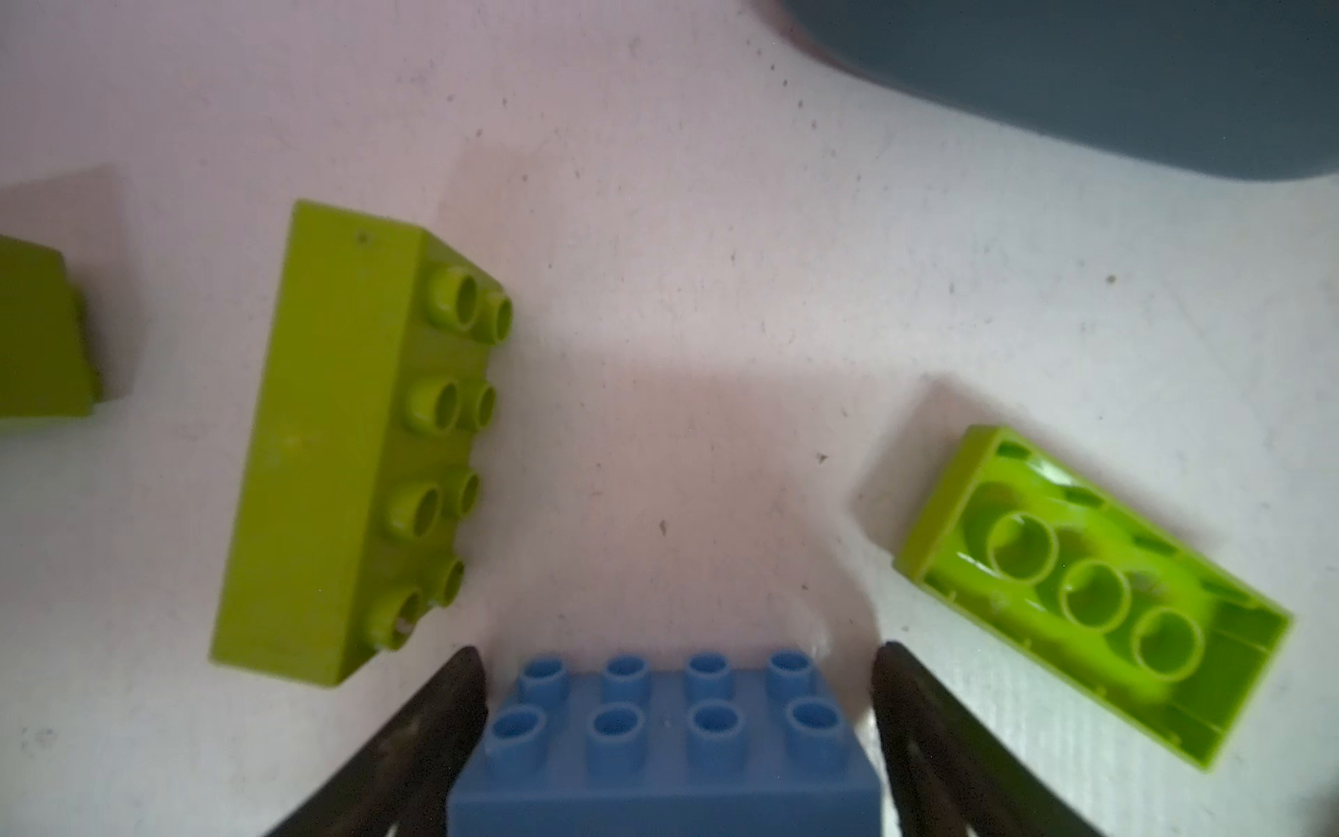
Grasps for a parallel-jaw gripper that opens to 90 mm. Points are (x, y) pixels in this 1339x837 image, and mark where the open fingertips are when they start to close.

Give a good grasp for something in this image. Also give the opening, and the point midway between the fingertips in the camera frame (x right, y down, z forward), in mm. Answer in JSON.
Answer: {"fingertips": [[381, 188], [433, 674]], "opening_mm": 88, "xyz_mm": [-52, 4, 90]}

